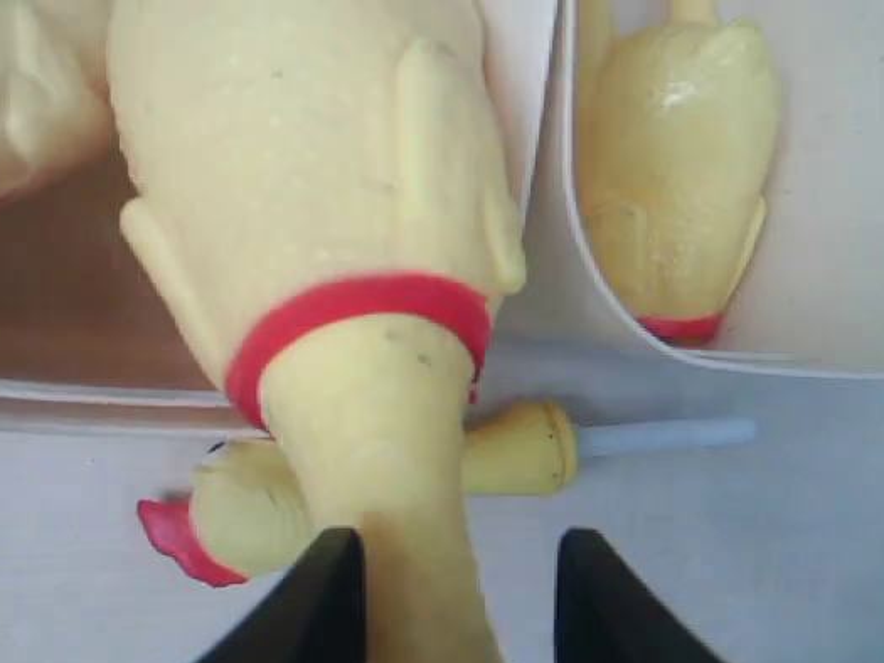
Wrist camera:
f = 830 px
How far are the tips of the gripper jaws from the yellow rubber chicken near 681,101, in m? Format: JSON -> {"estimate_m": 0.246}
